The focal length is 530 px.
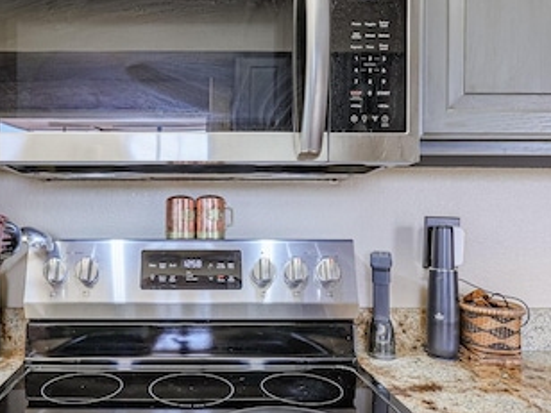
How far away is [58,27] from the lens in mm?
854

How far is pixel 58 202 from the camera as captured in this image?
47.0 inches

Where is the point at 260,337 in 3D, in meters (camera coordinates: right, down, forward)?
(-0.04, 0.28, 1.16)

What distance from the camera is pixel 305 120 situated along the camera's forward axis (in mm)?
873

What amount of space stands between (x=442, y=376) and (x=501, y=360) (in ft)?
0.58

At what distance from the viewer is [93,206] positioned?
3.96 ft

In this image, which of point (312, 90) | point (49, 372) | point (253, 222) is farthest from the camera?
point (253, 222)

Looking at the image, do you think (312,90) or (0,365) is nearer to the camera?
(312,90)

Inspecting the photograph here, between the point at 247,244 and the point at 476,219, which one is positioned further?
the point at 476,219

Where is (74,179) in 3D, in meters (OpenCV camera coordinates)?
(-0.48, -0.06, 1.18)

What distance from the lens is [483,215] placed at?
1377mm

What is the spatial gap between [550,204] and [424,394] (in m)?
0.64

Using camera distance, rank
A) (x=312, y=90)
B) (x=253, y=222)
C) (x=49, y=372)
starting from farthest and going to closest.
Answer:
(x=253, y=222)
(x=49, y=372)
(x=312, y=90)

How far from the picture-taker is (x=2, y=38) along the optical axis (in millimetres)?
834

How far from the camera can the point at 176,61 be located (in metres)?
0.89

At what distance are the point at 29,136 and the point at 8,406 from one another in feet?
1.54

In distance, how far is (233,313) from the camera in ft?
3.76

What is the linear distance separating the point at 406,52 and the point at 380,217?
476mm

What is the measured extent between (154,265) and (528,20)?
0.85m

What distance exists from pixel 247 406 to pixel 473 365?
0.54 meters

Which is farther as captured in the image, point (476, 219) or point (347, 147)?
point (476, 219)

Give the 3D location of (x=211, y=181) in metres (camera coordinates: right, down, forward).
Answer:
(-0.16, -0.06, 1.26)

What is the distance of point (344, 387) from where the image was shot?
105 centimetres
